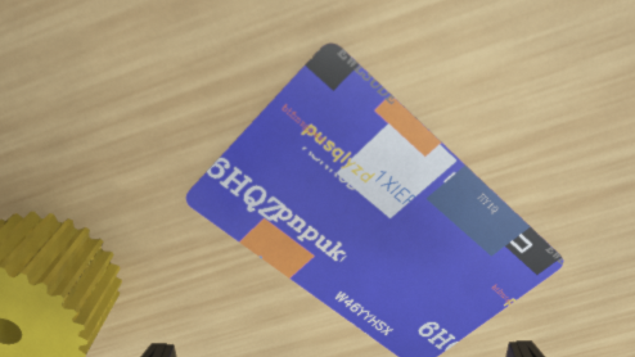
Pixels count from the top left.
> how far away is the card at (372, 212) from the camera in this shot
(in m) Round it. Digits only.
0.13
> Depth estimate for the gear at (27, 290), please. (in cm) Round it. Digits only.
11
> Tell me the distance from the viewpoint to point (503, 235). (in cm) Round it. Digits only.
13
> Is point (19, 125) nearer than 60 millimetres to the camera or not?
Nope
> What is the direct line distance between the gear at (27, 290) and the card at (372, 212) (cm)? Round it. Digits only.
8
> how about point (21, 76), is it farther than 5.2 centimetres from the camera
Yep
